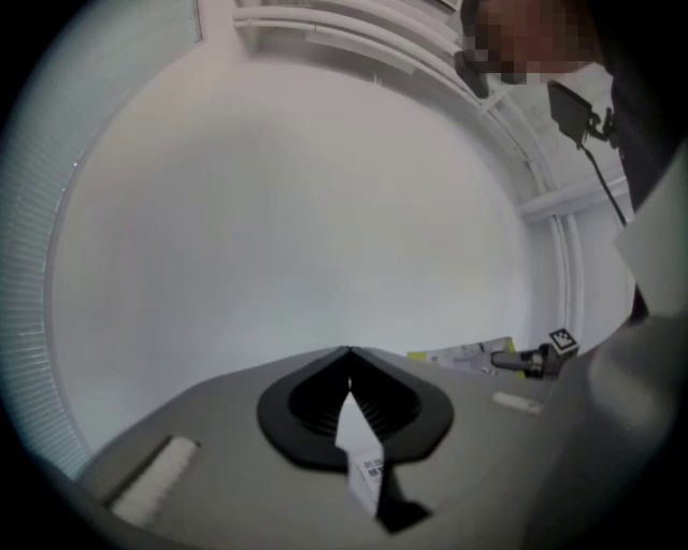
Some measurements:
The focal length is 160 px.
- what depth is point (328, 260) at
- ~61cm
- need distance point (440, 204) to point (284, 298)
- ~90cm
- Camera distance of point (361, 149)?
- ~66cm
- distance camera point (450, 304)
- ~77cm
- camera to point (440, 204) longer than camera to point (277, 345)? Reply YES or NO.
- YES
